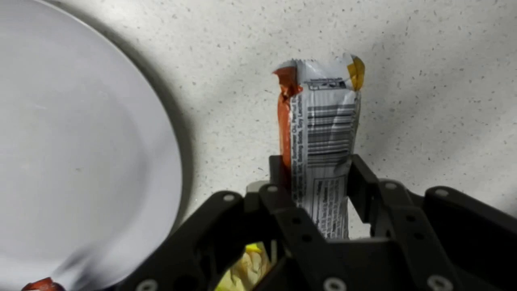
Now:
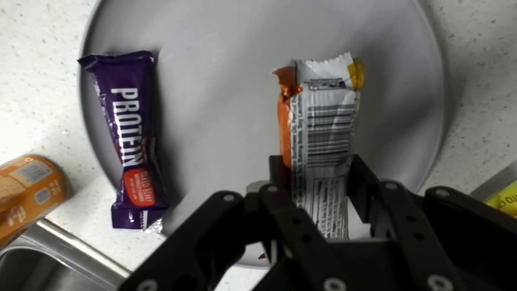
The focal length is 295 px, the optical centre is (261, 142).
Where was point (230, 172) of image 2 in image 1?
[3, 207]
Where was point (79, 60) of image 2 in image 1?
out of view
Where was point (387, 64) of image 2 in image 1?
[139, 125]
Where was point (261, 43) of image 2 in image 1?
[26, 93]
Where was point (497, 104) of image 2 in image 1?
[232, 163]
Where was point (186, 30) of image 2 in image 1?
out of view
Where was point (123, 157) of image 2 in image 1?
out of view
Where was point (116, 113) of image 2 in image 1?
out of view
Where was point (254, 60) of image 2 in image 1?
[20, 107]
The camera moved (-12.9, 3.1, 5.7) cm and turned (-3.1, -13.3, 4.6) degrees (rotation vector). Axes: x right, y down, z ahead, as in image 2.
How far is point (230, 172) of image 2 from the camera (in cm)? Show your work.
Match in image 1: (3, 207)
Lens distortion: small
Without the rotation = (3, 207) rotated by (3.1, 13.3, -4.6) degrees = (111, 197)
Shift in x = 111 - 230 = -119 px
Pixels from centre = 111 - 261 = -150 px
Depth = (focal length × move right - pixels from centre × move ahead) / shift = (295 × (-12.9) - (-150) × 5.7) / (-119) = (-3805.5 - (-855)) / (-119) = -2950.5 / (-119) = 24.8 cm
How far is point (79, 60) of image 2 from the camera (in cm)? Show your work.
Match in image 1: out of view, so can't triangulate
Depth by eye ≈ 20.5 cm
